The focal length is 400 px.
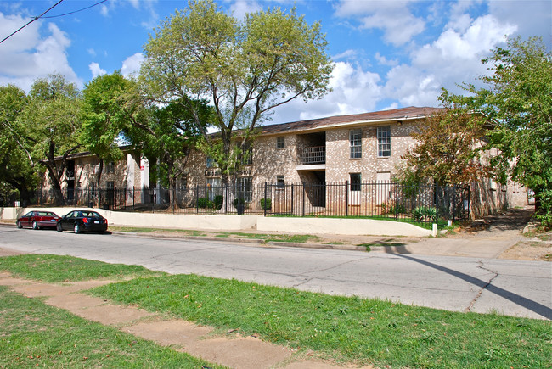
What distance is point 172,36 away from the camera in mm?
26094

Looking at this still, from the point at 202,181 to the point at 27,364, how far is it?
3206 centimetres

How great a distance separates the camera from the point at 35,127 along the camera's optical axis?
35.9 metres

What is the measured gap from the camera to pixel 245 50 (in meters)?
25.5

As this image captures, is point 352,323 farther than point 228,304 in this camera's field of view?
No

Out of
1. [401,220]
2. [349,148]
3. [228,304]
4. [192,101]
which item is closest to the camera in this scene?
[228,304]

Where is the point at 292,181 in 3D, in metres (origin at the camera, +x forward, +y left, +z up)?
(29.86, -1.22, 0.25)

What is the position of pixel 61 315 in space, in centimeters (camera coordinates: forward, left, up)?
(575, 305, -187)

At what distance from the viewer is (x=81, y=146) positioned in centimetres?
3838

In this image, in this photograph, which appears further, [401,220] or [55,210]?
[55,210]

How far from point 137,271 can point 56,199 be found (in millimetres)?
33731

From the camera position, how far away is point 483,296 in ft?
23.0

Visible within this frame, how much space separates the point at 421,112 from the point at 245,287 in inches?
804

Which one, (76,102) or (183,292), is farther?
(76,102)

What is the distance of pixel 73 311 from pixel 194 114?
23.9 m

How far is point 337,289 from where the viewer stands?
7695 millimetres

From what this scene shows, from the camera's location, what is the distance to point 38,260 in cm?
1102

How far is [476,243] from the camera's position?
1517cm

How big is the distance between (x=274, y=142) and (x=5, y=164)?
86.4ft

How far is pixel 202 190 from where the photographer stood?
33.4 metres

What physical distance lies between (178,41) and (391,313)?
2507 cm

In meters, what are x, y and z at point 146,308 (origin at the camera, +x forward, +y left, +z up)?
(6.14, 1.97, -1.89)

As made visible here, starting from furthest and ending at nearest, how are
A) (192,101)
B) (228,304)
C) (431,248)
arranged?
(192,101) → (431,248) → (228,304)
